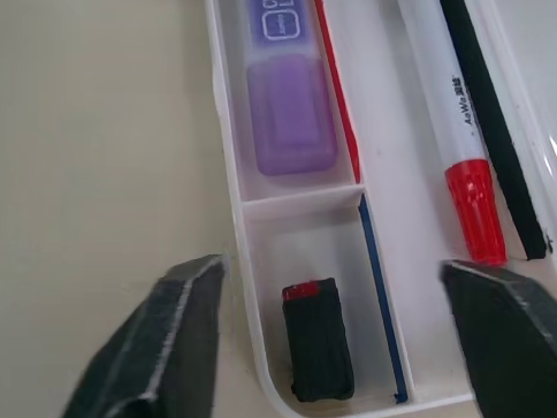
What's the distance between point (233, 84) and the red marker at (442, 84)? 7.1 cm
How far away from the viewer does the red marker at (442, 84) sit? 15.0 cm
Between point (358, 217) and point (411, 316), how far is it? 3.5 cm
